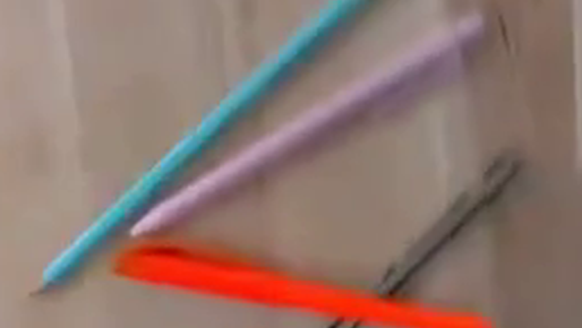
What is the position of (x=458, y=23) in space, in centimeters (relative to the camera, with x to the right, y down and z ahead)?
(5.7, -4.7, 26.2)

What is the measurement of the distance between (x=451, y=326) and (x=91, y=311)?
0.452 ft

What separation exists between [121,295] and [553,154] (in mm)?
167

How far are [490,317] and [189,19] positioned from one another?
0.154 m

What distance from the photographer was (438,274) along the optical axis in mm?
265

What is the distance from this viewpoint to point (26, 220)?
0.284 m

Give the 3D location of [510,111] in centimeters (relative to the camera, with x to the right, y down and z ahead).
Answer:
(7.6, -1.7, 26.1)

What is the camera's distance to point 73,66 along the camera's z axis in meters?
0.280

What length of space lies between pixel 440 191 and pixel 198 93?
9.5cm

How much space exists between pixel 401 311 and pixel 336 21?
0.105m

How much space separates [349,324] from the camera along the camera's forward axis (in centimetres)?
26.7

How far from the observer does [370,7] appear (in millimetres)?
266

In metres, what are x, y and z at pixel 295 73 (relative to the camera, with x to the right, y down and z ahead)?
(0.001, -0.032, 0.270)

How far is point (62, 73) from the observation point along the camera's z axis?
28.0 centimetres

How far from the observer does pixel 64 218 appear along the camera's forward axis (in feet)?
0.924

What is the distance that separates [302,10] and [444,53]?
52 millimetres

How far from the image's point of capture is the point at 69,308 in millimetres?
282

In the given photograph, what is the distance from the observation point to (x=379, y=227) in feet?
0.877
